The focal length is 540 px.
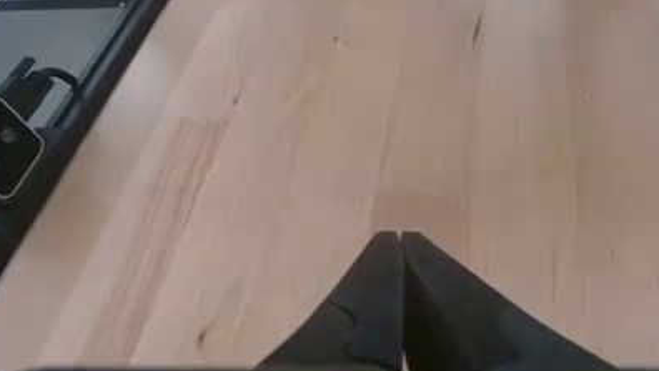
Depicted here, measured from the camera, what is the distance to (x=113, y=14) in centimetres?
184.6

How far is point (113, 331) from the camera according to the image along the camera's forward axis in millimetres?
251

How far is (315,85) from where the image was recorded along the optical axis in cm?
32.3

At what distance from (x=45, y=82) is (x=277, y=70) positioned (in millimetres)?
138

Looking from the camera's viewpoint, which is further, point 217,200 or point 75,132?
point 75,132

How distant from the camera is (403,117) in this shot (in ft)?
0.968

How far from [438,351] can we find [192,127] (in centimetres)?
26.8

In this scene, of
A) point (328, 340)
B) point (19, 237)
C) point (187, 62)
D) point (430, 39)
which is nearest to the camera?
point (328, 340)

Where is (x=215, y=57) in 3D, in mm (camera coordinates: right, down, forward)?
(-74, -84, 357)

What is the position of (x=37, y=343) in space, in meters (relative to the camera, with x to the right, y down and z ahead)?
(-0.134, 0.073, 0.255)

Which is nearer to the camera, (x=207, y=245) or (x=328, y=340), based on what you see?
(x=328, y=340)

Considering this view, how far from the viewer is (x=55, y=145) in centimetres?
32.0

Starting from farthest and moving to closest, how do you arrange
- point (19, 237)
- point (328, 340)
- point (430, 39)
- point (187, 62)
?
1. point (187, 62)
2. point (430, 39)
3. point (19, 237)
4. point (328, 340)

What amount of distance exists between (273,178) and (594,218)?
0.156 metres

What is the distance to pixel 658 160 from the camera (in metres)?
0.249

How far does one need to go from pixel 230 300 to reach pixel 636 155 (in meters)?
0.202

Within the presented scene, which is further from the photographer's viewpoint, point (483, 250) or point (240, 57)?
point (240, 57)

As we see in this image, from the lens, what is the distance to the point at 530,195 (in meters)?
0.251

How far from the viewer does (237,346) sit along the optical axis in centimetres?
23.6

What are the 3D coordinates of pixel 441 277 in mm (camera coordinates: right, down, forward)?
(18, 14, 85)

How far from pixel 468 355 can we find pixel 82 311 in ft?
0.789

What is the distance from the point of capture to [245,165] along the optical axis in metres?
0.296

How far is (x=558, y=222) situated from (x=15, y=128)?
28.1 cm
